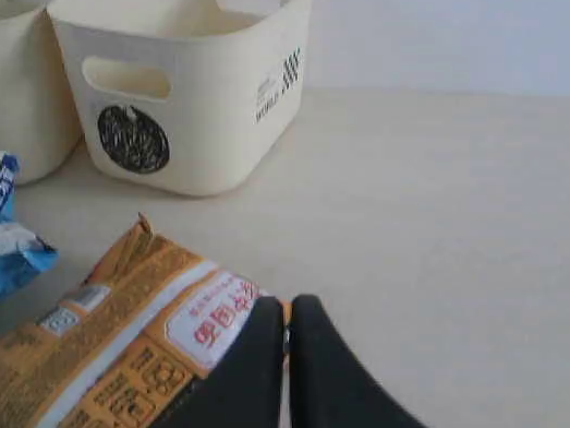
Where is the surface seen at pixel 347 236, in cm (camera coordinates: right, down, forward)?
(5.1, 1.8, 43.8)

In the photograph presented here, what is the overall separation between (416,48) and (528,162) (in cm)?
19.5

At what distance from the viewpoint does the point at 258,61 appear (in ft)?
1.418

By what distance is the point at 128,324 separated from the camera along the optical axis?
0.294 metres

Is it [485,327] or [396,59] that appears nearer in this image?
[485,327]

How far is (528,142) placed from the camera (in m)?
0.574

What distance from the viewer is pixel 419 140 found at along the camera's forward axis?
0.574 metres

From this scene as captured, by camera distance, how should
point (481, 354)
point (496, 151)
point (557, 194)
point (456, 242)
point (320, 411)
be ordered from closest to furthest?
point (320, 411)
point (481, 354)
point (456, 242)
point (557, 194)
point (496, 151)

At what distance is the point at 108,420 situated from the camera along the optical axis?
0.851 ft

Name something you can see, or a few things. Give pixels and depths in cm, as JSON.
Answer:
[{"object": "circle bin", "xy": [186, 71], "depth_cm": 39.2}]

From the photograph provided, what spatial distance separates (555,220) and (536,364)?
0.550ft

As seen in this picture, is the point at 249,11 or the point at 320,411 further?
the point at 249,11

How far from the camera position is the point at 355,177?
511 millimetres

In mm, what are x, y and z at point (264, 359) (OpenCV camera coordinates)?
(-3, 24, 89)

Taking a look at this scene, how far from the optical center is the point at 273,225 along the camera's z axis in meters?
0.448

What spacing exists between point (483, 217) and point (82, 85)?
352mm

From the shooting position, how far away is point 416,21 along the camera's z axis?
0.616m

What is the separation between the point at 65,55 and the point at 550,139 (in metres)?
0.489
